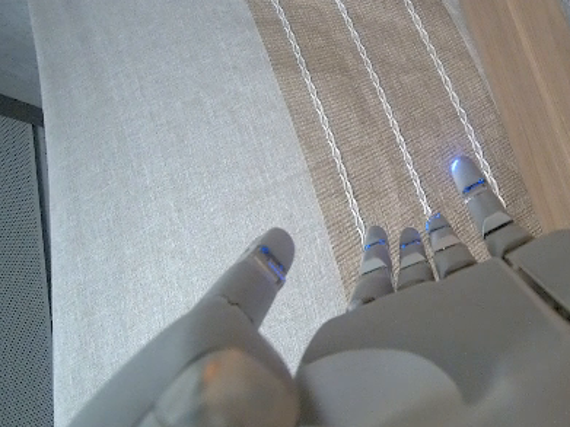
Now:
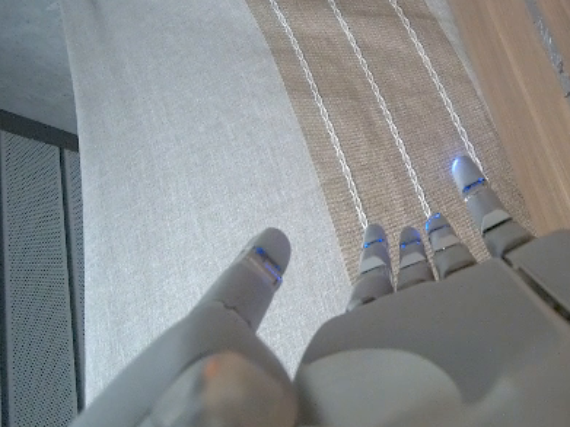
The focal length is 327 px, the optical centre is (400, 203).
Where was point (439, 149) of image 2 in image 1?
[436, 131]
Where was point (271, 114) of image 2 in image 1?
[255, 90]
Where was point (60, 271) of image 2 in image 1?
[34, 258]
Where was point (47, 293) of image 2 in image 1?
[20, 279]
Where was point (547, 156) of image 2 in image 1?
[557, 139]
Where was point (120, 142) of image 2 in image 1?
[89, 118]
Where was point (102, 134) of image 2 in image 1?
[70, 109]
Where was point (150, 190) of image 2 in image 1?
[123, 171]
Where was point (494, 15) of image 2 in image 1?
out of view
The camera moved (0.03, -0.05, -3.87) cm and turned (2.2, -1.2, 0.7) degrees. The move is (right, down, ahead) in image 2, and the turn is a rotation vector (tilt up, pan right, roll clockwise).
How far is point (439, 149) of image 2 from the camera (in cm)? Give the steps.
In image 1: (436, 131)
Lens distortion: small, but non-square pixels can throw off triangulation
Estimated depth ≈ 56.9 cm
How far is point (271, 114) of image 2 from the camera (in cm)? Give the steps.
In image 1: (255, 90)
Lens distortion: small, but non-square pixels can throw off triangulation
Estimated depth ≈ 64.0 cm
